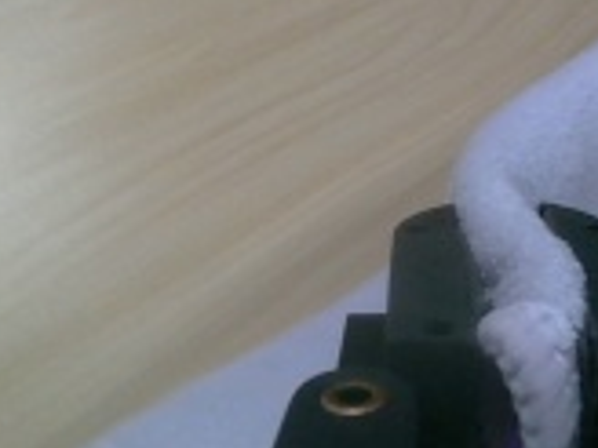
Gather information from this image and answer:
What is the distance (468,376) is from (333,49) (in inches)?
13.40

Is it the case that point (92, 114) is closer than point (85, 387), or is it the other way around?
point (85, 387)

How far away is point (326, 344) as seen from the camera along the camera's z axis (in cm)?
26.6

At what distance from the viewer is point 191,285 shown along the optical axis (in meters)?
0.285

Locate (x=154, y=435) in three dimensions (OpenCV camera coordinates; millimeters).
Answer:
(-40, 61, 239)

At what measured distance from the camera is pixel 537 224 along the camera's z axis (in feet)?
0.364

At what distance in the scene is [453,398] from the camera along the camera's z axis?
80 mm

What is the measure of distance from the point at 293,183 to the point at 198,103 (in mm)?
68

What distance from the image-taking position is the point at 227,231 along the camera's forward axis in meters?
0.305

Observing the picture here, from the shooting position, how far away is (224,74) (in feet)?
1.254

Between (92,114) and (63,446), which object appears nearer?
(63,446)

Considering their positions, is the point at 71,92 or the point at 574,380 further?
the point at 71,92

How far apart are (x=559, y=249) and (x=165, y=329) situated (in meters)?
0.190

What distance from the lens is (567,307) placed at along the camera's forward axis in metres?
0.086

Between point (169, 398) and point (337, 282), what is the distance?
0.072 meters

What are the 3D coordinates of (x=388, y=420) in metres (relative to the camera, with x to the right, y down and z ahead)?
(0.008, 0.017, 0.070)

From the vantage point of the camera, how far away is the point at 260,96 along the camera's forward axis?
1.214ft

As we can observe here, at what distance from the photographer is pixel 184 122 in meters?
0.354

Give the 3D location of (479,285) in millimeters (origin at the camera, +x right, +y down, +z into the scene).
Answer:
(23, 8, 98)

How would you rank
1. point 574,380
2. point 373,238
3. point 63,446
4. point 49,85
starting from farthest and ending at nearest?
point 49,85, point 373,238, point 63,446, point 574,380

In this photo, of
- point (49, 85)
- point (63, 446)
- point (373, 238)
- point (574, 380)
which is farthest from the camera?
point (49, 85)

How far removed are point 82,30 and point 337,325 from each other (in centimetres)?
21.9
